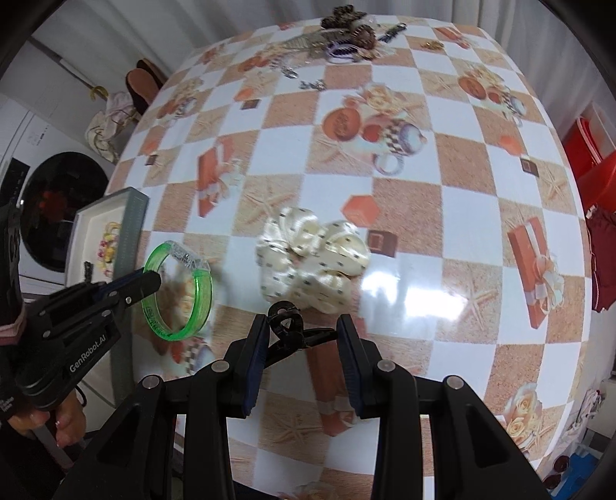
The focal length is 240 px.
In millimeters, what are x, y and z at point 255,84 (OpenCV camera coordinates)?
(-69, -267, 275)

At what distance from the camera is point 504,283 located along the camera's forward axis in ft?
0.487

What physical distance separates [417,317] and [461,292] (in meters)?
0.043

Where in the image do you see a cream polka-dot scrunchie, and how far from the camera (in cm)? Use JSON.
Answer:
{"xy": [312, 261], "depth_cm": 14.0}

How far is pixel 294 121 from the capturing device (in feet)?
0.777

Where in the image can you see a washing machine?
(57, 207)

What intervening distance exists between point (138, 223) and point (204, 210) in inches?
4.49

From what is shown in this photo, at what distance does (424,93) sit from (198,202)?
0.990 feet

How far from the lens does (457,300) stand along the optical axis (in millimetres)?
160

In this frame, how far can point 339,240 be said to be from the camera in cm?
16.2

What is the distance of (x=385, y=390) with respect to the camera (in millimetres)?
65

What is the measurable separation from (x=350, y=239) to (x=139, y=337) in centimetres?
27.2

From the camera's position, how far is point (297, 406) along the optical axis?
17.6cm

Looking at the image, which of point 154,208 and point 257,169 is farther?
point 154,208

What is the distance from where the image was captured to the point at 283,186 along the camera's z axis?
0.221 metres

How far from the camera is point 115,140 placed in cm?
70.4

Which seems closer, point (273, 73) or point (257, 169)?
point (257, 169)

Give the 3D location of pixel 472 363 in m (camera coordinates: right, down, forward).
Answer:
(0.141, 0.083, 0.144)

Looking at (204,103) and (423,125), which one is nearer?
(423,125)
